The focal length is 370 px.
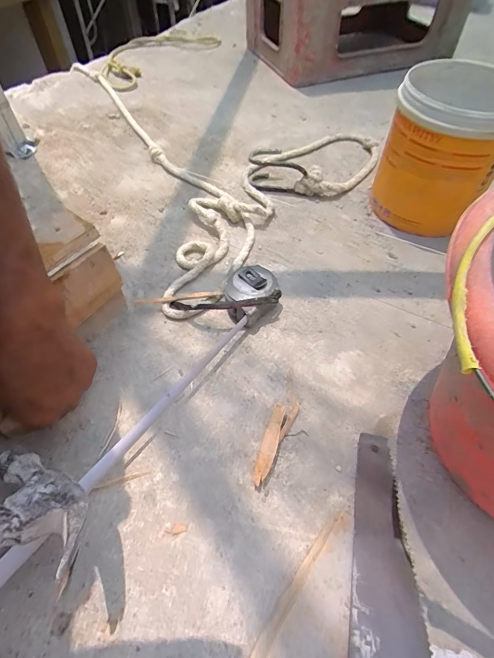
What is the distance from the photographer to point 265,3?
0.84 meters

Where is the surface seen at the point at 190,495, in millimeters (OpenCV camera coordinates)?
(-49, 145, 321)

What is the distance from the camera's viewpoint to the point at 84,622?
0.27 m

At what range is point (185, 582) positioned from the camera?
28.5 cm

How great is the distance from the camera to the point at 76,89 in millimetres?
845

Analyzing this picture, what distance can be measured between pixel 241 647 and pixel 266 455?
13.3 cm

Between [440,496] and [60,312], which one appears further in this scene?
[440,496]

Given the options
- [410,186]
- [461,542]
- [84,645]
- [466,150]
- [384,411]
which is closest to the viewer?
[84,645]

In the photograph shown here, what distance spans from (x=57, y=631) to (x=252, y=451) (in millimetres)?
194

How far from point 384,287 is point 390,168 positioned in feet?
0.54

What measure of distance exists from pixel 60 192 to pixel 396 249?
0.53m

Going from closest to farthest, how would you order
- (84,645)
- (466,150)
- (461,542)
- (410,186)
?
(84,645) → (461,542) → (466,150) → (410,186)

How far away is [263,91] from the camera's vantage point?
2.789 feet

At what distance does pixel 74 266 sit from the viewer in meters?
0.33

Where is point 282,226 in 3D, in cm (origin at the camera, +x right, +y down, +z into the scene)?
(5.1, -14.9, 53.6)

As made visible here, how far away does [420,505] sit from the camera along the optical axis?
316 mm

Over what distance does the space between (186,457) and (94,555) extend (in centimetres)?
10.2

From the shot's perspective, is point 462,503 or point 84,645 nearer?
point 84,645

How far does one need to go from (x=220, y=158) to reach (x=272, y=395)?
18.20 inches

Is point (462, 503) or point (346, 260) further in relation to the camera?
point (346, 260)

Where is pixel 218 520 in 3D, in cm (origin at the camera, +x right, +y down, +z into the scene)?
(-2.4, 16.1, 31.0)

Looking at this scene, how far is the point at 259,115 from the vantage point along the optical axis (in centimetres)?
75.9

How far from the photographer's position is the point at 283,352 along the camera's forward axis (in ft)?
1.35
